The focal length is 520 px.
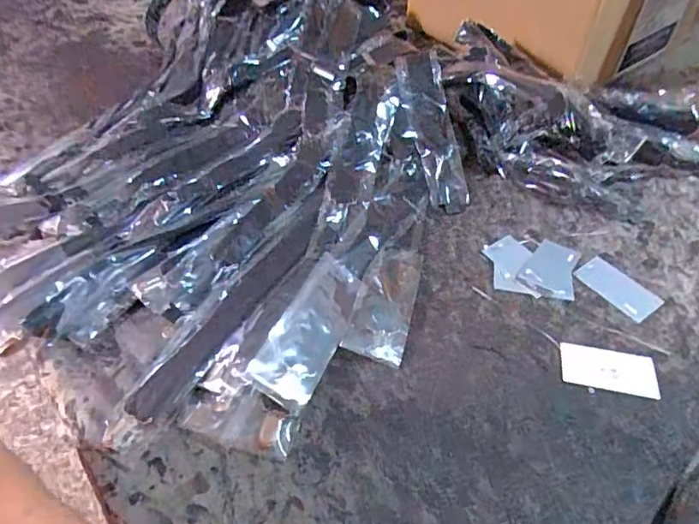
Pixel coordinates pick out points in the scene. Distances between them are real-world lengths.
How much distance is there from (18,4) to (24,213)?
25.83 inches

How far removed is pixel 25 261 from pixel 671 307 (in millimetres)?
596

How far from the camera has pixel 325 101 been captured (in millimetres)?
616

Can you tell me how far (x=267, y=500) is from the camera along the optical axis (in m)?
0.355

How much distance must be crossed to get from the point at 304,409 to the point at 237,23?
0.575 meters

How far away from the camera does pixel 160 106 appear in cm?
64.2

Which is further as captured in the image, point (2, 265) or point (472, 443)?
point (2, 265)

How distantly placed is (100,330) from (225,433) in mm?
153

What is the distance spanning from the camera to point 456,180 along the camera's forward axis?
0.578 meters

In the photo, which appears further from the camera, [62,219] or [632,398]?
[62,219]

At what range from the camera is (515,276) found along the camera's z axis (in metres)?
0.487

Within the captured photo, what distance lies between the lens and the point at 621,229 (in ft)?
1.777

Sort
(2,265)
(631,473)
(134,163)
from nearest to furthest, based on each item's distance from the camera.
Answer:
(631,473) < (2,265) < (134,163)

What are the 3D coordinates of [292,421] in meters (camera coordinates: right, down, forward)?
(-0.042, 0.118, 0.387)

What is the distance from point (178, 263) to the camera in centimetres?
47.1

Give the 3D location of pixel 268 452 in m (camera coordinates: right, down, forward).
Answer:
(-0.058, 0.137, 0.375)

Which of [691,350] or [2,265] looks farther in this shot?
[2,265]

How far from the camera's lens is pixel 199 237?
1.633ft

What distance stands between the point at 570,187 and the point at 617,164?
7.8cm

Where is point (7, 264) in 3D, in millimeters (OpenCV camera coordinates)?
(-331, 2, 507)

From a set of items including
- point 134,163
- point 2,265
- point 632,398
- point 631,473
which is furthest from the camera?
point 134,163

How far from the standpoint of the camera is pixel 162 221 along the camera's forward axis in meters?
0.524

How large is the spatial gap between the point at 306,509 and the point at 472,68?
0.490 meters
